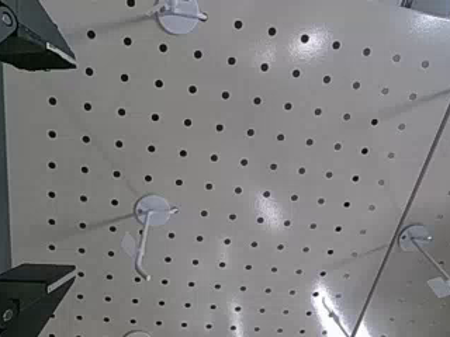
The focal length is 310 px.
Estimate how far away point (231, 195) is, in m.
0.300
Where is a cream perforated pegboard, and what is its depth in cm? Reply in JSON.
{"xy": [262, 117], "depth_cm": 27.6}
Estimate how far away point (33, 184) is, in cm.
28.0
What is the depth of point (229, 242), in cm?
31.8
